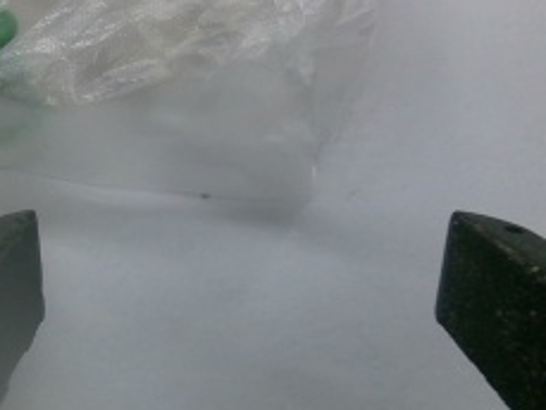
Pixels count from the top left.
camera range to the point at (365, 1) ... 28.2 cm
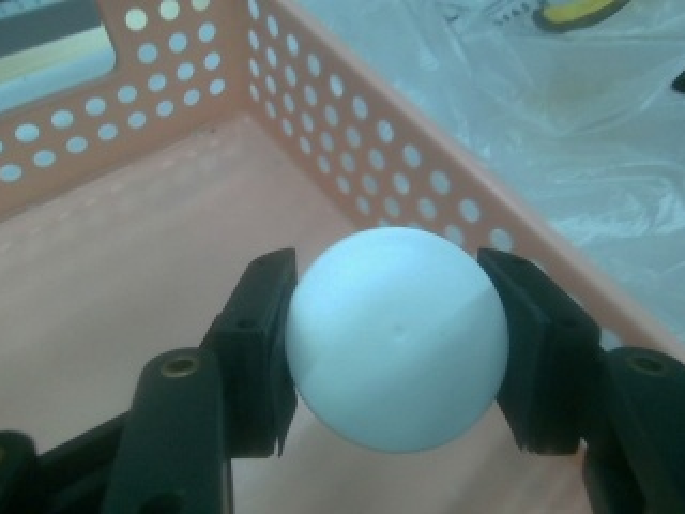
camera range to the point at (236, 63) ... 24.0 cm
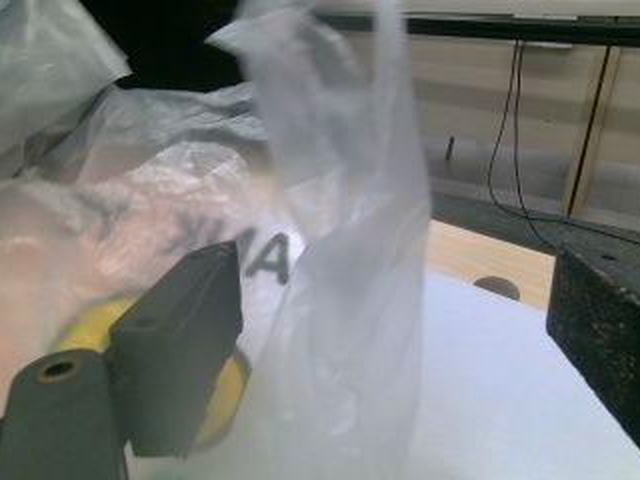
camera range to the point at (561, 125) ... 132.9 cm
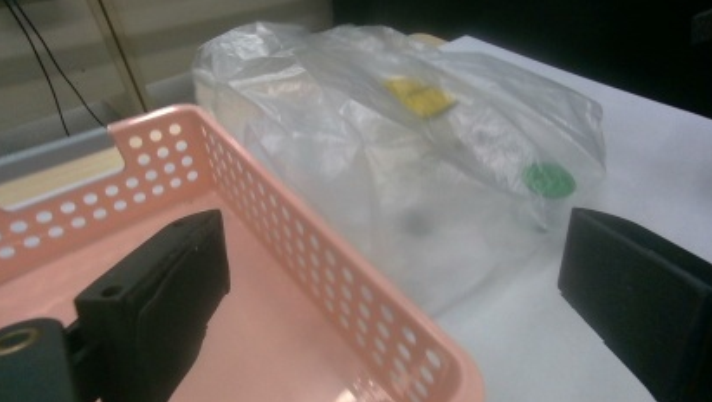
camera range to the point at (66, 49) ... 117.2 cm
